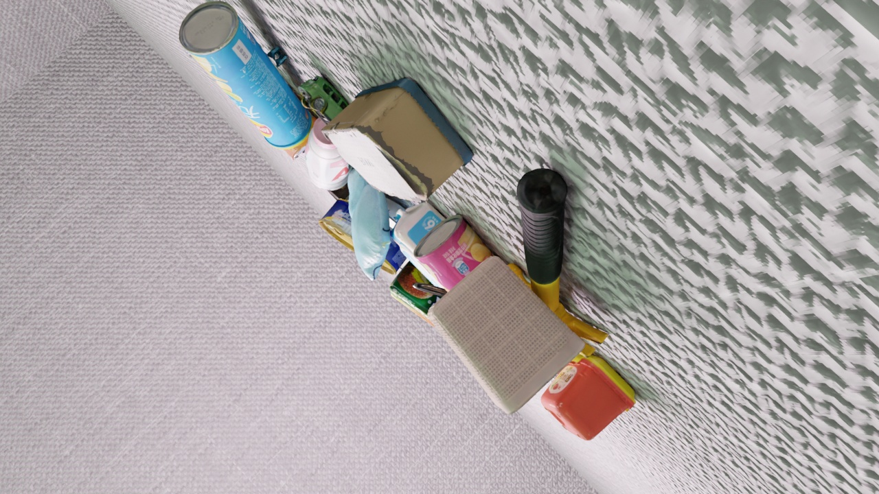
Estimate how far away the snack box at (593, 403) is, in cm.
72.5
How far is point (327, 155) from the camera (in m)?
0.826
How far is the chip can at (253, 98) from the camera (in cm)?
90.9
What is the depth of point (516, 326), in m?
0.522
